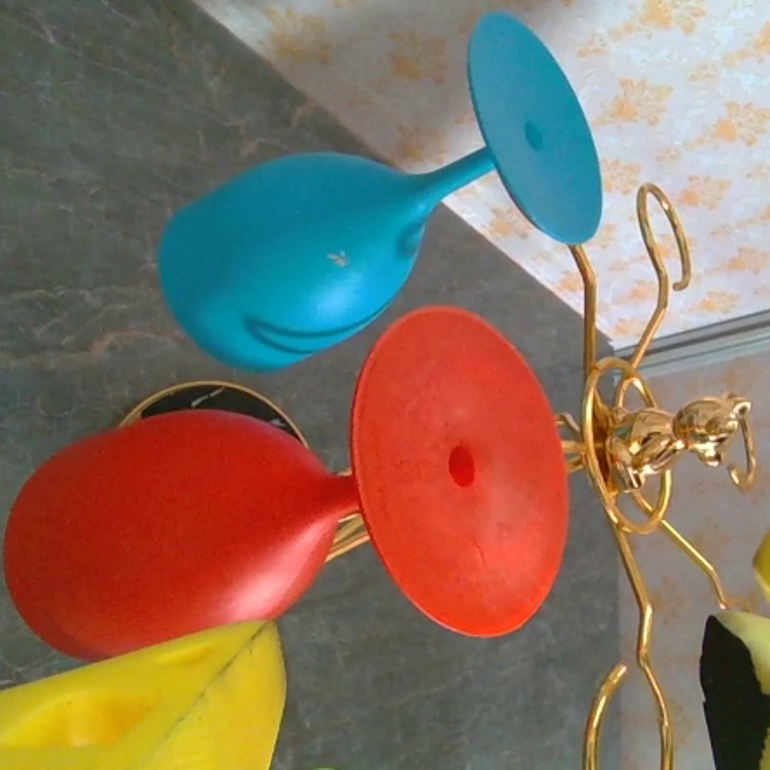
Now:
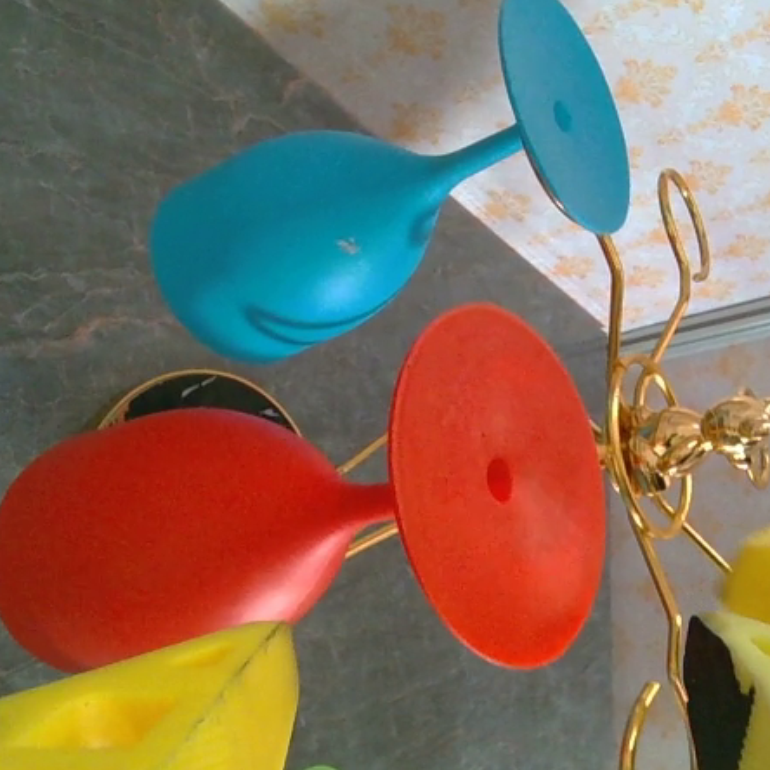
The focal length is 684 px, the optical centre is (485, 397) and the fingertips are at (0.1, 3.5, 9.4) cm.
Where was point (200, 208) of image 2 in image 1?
[203, 227]
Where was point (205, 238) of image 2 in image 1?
[207, 254]
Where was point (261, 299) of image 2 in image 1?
[259, 310]
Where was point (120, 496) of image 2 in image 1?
[118, 494]
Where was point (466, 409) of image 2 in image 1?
[429, 400]
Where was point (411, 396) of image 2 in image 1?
[373, 387]
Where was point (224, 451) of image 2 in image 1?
[217, 448]
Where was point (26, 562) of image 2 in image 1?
[36, 560]
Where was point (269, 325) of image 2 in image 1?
[268, 335]
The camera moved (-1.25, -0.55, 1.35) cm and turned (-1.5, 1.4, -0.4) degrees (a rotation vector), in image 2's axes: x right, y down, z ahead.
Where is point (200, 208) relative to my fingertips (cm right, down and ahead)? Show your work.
In image 1: (203, 227)
Lens distortion: small
Without the rotation = (203, 227) rotated by (1.5, -1.4, 0.4) degrees = (182, 204)
Disparity in x = 182 - 200 = -18 px
Pixels from centre = 182 - 485 = -303 px
Depth = (focal length * move right - pixels from centre * move ahead) / disparity = (684 * (-1.25) - (-303) * 1.35) / (-18) = (-855 - (-409.05)) / (-18) = -445.95 / (-18) = 24.8 cm
Right of the camera = (x - centre x) * depth / focal length = (200 - 485) * 24.8 / 684 = -10.3 cm
Down from the camera = (y - centre y) * depth / focal length = (208 - 397) * 24.8 / 684 = -6.9 cm
From the fingertips = (right, down, depth) - fingertips = (-10.3, -6.9, 24.8) - (0.1, 3.5, 9.4) = (-10.4, -10.4, 15.4) cm
If I closed now, would that point be between the fingertips? no
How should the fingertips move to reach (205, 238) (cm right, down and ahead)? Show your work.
In image 1: (207, 254)
Lens distortion: small, but the point shifts too little to triangulate reliably
Depth by eye ≈ 24.7 cm
Right of the camera = (x - centre x) * depth / focal length = (205 - 485) * 24.7 / 684 = -10.1 cm
Down from the camera = (y - centre y) * depth / focal length = (238 - 397) * 24.7 / 684 = -5.7 cm
From the fingertips = (right, down, depth) - fingertips = (-10.1, -5.7, 24.7) - (0.1, 3.5, 9.4) = (-10.2, -9.2, 15.3) cm
If I closed now, would that point be between the fingertips? no
